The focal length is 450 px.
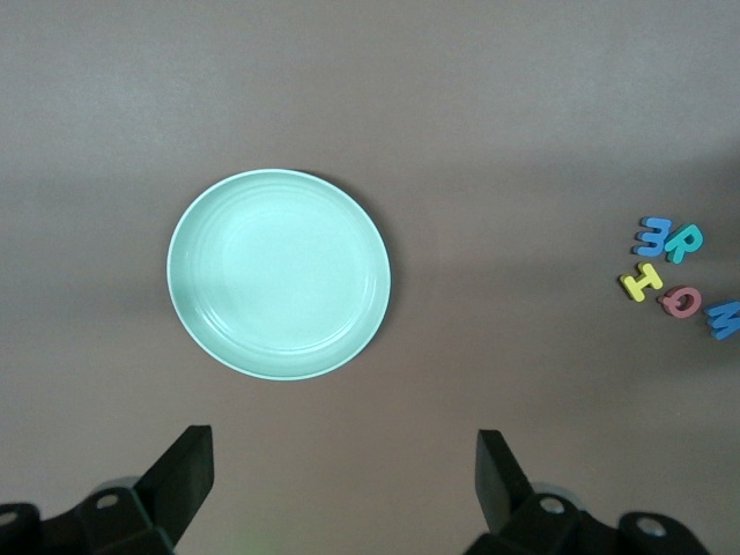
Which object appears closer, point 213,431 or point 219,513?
point 213,431

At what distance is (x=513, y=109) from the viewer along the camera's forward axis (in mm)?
386

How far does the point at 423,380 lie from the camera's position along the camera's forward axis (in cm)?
46.8

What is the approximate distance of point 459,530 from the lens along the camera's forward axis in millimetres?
531

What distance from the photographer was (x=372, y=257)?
1.353ft

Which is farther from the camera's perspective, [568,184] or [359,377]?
[359,377]

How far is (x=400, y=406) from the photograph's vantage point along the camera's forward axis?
0.48m

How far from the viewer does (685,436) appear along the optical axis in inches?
19.70

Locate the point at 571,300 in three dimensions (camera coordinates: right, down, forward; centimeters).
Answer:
(19.7, 1.7, 44.5)

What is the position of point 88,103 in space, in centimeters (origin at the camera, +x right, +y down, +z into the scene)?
(-24.1, -15.1, 37.5)

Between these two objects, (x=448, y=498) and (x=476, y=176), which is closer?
(x=476, y=176)

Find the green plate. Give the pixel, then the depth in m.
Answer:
(278, 274), 0.422 m

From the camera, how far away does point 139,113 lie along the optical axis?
378 millimetres

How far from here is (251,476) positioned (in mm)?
500

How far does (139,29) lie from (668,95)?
0.45 m

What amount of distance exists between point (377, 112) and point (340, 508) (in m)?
0.43

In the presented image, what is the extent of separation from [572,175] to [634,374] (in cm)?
22.8

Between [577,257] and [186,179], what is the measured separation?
37.0 cm
